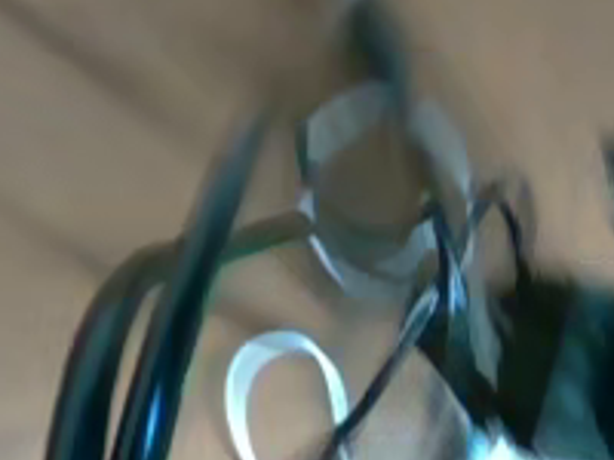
Q: What's the z-distance of point (x=148, y=243) from the camera?
A: Estimated at 42.7 centimeters.
Q: Could you estimate how far point (x=563, y=249) is from the camera?
A: 62.5 centimeters or so.
Q: From point (x=446, y=443), how far is point (x=376, y=446)?
A: About 5.0 centimeters, straight-line.
